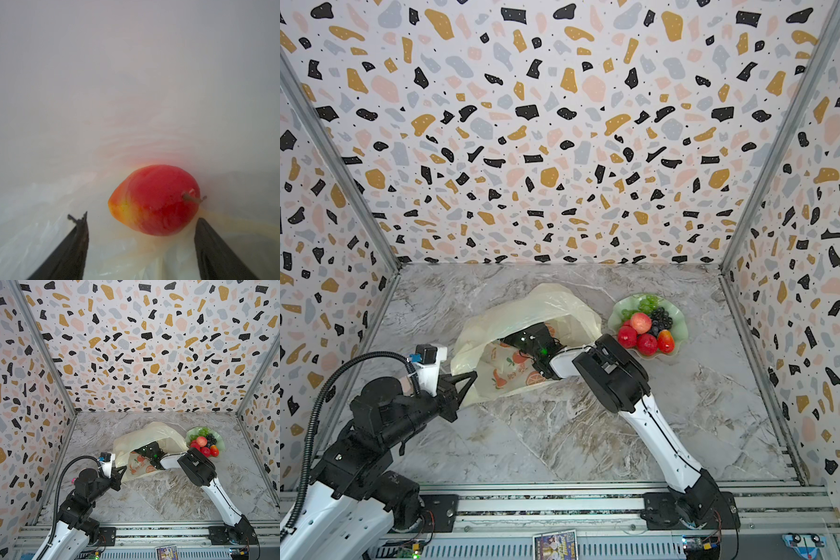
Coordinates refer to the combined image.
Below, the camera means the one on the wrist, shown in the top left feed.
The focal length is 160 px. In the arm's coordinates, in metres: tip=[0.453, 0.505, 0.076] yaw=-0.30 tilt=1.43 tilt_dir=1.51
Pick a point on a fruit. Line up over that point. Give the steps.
Fruit: pixel (154, 199)
Going straight down, the gripper lands at: (164, 233)
Gap right in the picture: about 0.007 m (as if seen from straight overhead; perspective puts the point's pixel left of the landing spot)
Gap up in the picture: about 0.015 m
Picture right, in the arm's axes = (cos(yaw), sin(yaw)) = (cos(-0.30), sin(-0.30)) = (0.955, -0.296)
Picture up, in the arm's axes = (-sin(yaw), cos(yaw)) = (0.296, 0.955)
Move = gap right * picture right + gap up * picture up = 0.007 * (0.955, -0.296) + 0.015 * (0.296, 0.955) = (0.011, 0.012) m
Target = tip + move = (0.453, 0.505) + (0.011, 0.012) = (0.464, 0.517) m
Length of the move = sqrt(0.011^2 + 0.012^2) = 0.016 m
Lined up to begin with (within 0.02 m)? 0.016 < 0.02, so yes
